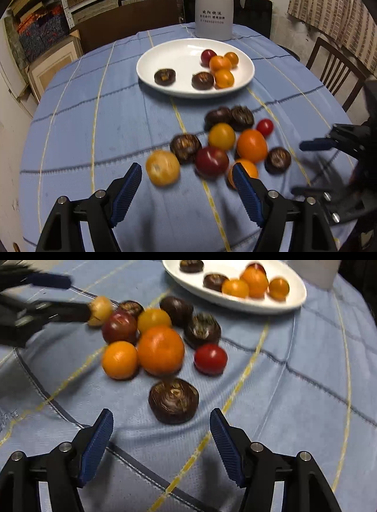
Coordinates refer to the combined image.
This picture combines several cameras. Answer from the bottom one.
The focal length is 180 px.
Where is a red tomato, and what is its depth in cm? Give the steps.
Location: (210, 358)
Opposite edges: (210, 343), (210, 376)
Apparent size = 376 - 343 = 33 px
Actual size ~ 3.1 cm
Distance = focal length * actual size / apparent size = 180 * 3.1 / 33 = 16.9 cm
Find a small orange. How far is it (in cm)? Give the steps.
Location: (119, 359)
Opposite edges: (119, 341), (119, 380)
Apparent size = 380 - 341 = 39 px
Actual size ~ 3.7 cm
Distance = focal length * actual size / apparent size = 180 * 3.7 / 39 = 17.1 cm
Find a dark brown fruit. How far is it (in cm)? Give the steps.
Location: (173, 405)
Opposite edges: (148, 400), (198, 400)
Apparent size = 198 - 148 = 50 px
Actual size ~ 4.1 cm
Distance = focal length * actual size / apparent size = 180 * 4.1 / 50 = 14.8 cm
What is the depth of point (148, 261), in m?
0.350
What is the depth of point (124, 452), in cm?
13.4
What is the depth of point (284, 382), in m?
0.158
